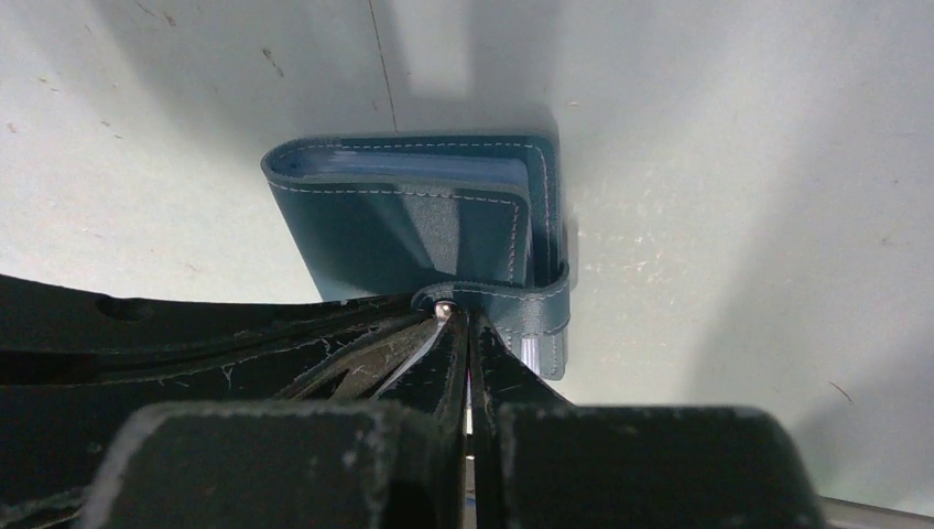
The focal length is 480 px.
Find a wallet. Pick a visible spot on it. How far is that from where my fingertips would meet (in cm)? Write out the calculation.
Where the fingertips would meet: at (469, 321), depth ≈ 14.9 cm
Wallet: at (423, 214), depth ≈ 12.4 cm
Ahead = object depth - fingertip depth = 12.4 - 14.9 = -2.5 cm
Right of the fingertips ≈ -1.2 cm
Down from the fingertips ≈ -3.1 cm
Total distance = sqrt(ahead^2 + right^2 + down^2) = sqrt((-2.5)^2 + (-1.2)^2 + (-3.1)^2) = 4.2 cm
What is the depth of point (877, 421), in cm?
16.6
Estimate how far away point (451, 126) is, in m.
0.12
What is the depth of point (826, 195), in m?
0.11
